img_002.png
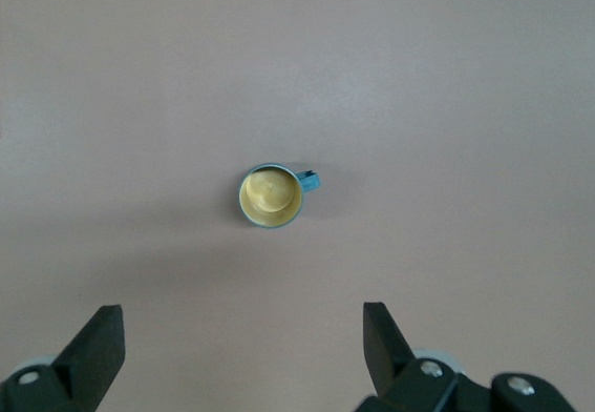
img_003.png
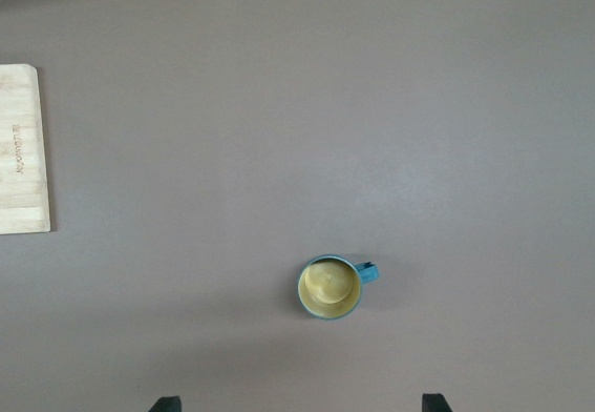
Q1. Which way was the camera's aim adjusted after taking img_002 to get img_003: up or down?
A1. up

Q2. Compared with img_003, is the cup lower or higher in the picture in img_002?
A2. higher

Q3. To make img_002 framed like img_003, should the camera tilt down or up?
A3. up

